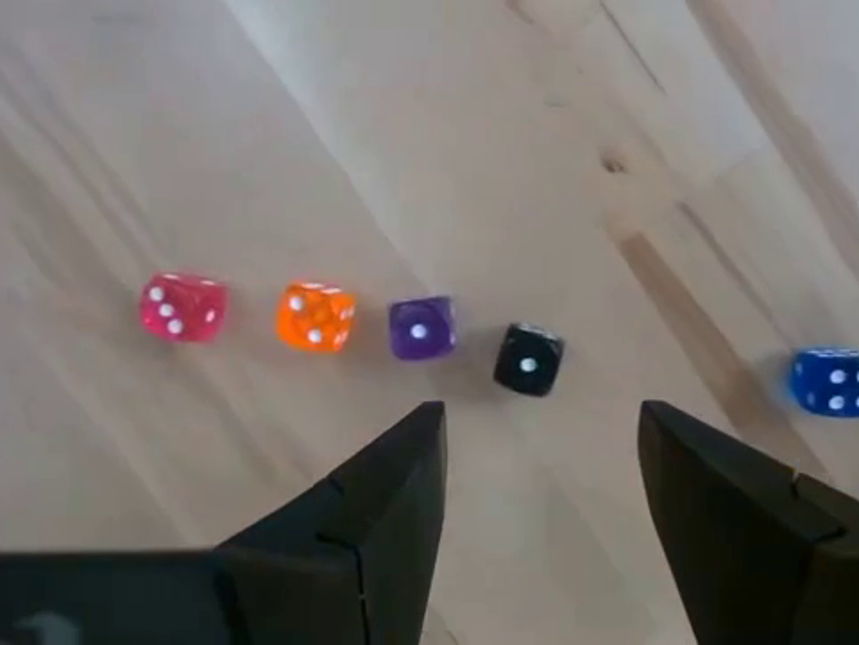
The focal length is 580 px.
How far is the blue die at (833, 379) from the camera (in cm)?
13.6
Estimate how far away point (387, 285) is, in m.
0.14
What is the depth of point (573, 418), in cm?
14.3
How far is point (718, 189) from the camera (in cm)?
13.6
